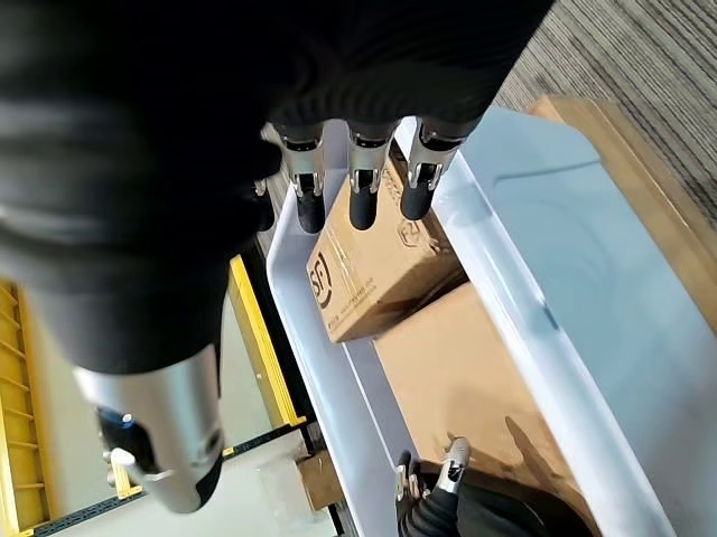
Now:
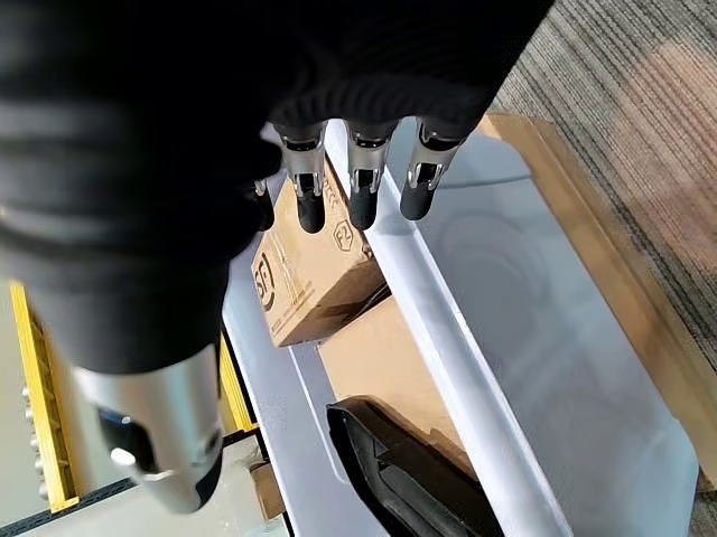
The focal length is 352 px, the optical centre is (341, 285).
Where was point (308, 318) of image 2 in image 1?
[367, 314]
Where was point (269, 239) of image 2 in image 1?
[326, 239]
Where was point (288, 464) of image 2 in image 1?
[344, 453]
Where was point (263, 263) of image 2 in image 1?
[320, 262]
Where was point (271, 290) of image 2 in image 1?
[328, 288]
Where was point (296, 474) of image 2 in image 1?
[355, 466]
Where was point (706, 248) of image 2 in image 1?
out of view
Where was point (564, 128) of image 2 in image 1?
[630, 108]
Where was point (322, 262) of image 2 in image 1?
[383, 258]
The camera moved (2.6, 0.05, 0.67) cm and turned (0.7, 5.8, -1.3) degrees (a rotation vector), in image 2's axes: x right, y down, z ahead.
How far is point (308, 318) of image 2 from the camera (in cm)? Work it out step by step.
Match in image 1: (367, 314)
Lens distortion: small
With the camera's turn undone = (367, 314) rotated by (-0.7, -5.8, 1.3) degrees = (331, 318)
Shift in x = 331 - 308 = 23 px
Pixels from centre = 331 - 341 = -10 px
Depth = (focal length · move right - pixels from centre · move ahead) / shift = (352 · 2.6 - (-10) · 0.67) / 23 = (915.2 - (-6.7)) / 23 = 921.9 / 23 = 40.1 cm
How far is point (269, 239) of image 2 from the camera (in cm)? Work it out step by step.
Match in image 1: (326, 239)
Lens distortion: small
With the camera's turn undone = (326, 239) rotated by (-0.7, -5.8, 1.3) degrees = (291, 242)
Shift in x = 291 - 269 = 22 px
Pixels from centre = 291 - 341 = -50 px
Depth = (focal length · move right - pixels from centre · move ahead) / shift = (352 · 2.6 - (-50) · 0.67) / 22 = (915.2 - (-33.5)) / 22 = 948.7 / 22 = 43.1 cm
